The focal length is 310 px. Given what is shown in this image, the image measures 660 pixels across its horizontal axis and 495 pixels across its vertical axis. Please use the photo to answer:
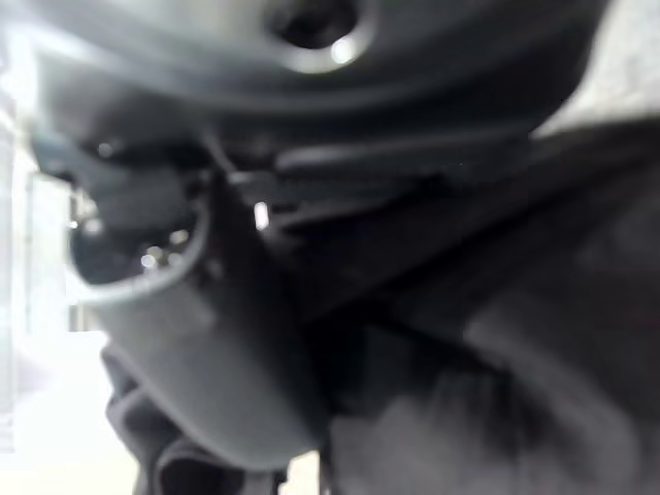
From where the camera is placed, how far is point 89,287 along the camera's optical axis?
0.052 meters

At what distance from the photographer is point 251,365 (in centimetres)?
6.3

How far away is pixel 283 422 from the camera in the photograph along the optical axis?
2.86 inches

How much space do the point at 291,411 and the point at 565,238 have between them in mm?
81

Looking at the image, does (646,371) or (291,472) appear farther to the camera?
(291,472)

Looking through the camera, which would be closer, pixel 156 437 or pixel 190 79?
pixel 190 79

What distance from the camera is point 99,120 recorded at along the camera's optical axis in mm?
46

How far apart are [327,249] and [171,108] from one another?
0.054 metres

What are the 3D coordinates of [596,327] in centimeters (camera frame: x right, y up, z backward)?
(5.7, -1.5, -6.6)

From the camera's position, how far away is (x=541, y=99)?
5.5cm

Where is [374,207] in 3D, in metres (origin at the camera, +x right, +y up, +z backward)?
(0.013, 0.015, -0.091)

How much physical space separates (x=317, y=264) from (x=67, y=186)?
0.056 meters

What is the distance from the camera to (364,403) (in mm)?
79

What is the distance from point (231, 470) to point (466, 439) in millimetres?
98

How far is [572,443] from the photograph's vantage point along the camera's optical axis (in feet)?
0.200

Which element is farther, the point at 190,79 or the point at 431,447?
the point at 431,447

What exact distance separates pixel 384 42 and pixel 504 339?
6.4 centimetres

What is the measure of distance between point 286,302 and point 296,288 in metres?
0.010

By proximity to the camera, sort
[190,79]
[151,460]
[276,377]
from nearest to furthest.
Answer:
[190,79], [276,377], [151,460]

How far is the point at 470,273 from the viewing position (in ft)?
0.261

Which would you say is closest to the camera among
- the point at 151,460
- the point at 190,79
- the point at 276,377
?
the point at 190,79

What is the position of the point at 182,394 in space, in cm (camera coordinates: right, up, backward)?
(-3.0, -2.8, -6.4)

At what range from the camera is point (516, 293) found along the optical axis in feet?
0.242
